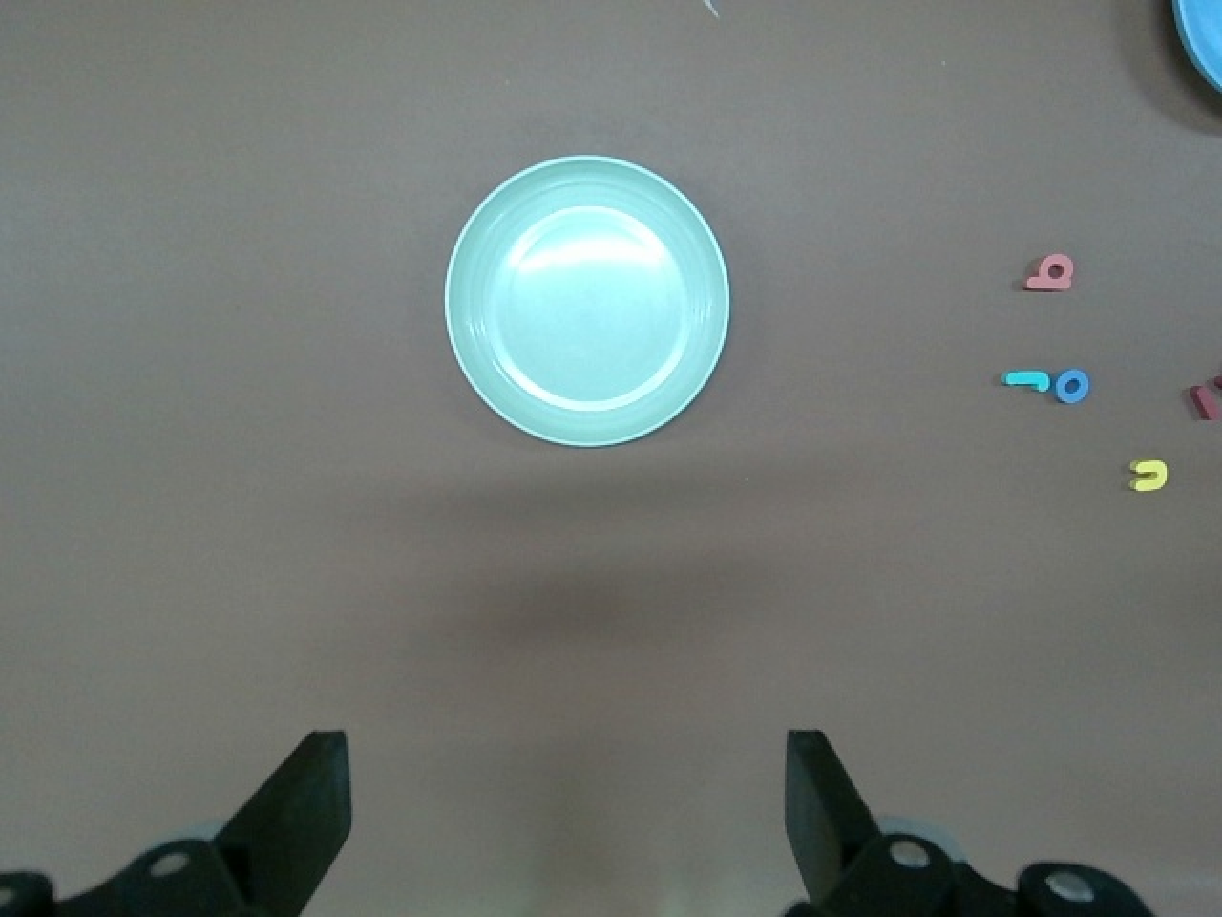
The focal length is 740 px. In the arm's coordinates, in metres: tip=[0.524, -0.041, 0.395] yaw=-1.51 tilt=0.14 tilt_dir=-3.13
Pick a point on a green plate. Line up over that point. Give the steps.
Green plate: at (587, 298)
Where the gripper would land: (605, 432)
Gap right in the picture ~ -0.011 m
Gap up in the picture ~ 0.094 m
Picture right, in the arm's axes = (cos(yaw), sin(yaw)) = (cos(-1.51), sin(-1.51)) = (0.061, -0.998)
Picture up, in the arm's axes = (-sin(yaw), cos(yaw)) = (0.998, 0.061)
Move = gap right * picture right + gap up * picture up = -0.011 * (0.061, -0.998) + 0.094 * (0.998, 0.061) = (0.093, 0.017) m
New position = tip + move = (0.524, -0.041) + (0.093, 0.017) = (0.617, -0.024) m
Distance to move = sqrt(0.093**2 + 0.017**2) = 0.095 m
Already lined up (within 0.02 m)? 0.095 >= 0.02, so no
